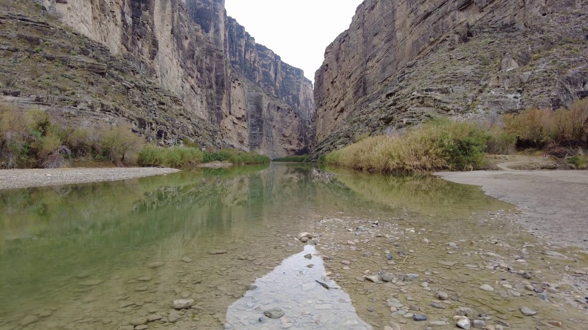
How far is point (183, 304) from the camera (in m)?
2.60
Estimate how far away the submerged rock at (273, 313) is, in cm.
245.5
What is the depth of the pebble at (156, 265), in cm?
357.2
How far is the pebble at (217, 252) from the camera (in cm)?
408.2
